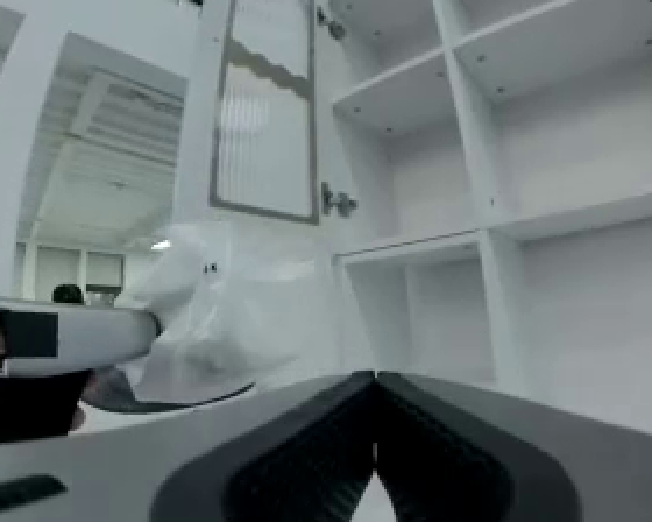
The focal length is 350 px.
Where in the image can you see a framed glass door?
[259, 127]

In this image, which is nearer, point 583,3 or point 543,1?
point 583,3

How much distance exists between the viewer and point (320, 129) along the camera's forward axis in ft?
2.197

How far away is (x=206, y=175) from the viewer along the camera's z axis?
1.571 ft

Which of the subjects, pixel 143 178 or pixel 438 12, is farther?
pixel 143 178

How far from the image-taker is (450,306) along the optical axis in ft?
2.447

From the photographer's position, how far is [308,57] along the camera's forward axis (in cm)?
67.4

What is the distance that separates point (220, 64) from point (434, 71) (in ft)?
1.264

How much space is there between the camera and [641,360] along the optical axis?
494 mm

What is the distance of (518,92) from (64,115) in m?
3.050

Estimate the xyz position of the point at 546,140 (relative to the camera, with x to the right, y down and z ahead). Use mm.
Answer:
(455, -242, 614)

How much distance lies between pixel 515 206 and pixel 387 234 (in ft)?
0.959

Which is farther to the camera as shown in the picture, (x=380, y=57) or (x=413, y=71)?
(x=380, y=57)

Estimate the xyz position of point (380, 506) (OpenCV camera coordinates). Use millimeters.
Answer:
(95, 488, 632)

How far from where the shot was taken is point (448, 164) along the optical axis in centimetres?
75.8

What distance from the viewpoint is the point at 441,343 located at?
0.758 meters

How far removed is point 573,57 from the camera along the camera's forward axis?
495mm

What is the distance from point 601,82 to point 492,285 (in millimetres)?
508
